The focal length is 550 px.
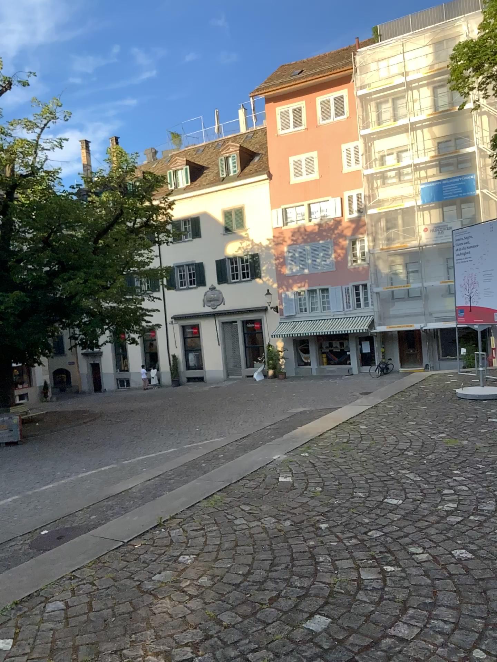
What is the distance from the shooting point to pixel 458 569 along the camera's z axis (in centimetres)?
266

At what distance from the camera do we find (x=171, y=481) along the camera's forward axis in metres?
4.60

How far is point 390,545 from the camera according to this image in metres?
2.95

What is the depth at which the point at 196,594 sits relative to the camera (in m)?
2.60

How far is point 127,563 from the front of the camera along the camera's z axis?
9.76 ft

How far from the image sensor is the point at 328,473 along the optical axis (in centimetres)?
438

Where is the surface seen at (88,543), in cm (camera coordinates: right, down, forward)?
(-93, 128, 324)

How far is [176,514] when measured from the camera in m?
3.68

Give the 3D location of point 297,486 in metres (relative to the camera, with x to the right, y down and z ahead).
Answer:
(0.37, 1.20, 4.09)

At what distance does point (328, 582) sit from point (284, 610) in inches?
11.9

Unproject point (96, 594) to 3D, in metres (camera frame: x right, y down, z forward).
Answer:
(-0.73, 1.30, 2.66)

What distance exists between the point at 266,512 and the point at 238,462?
1296 millimetres

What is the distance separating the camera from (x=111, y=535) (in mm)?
3344

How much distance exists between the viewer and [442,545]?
291cm
